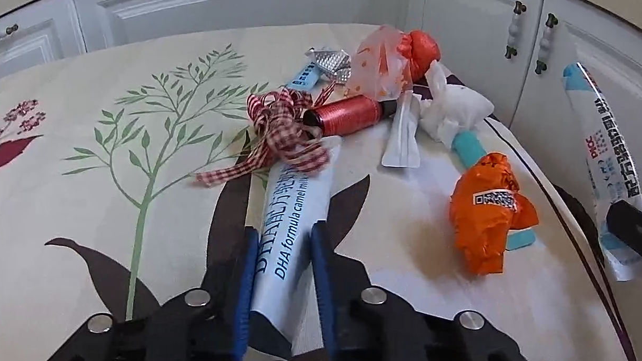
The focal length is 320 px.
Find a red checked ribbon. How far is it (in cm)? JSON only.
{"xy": [280, 139], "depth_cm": 15.7}
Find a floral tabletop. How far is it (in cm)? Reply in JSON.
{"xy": [17, 223], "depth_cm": 15.9}
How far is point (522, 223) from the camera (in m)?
0.12
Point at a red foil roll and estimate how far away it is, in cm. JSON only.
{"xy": [345, 116], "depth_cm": 20.3}
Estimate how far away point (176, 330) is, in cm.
6.4
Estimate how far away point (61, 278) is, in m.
0.13
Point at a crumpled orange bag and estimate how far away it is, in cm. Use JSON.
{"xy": [488, 213], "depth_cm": 11.6}
